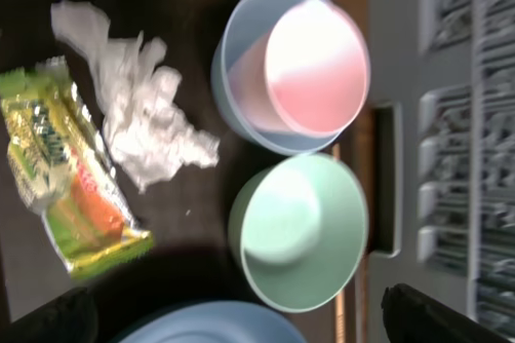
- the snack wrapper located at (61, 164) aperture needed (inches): 2
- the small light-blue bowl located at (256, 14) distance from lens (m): 0.22
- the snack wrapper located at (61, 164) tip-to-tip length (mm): 131
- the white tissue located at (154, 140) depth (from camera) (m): 0.22
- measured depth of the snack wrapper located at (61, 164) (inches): 8
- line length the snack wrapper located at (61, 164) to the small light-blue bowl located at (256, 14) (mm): 159
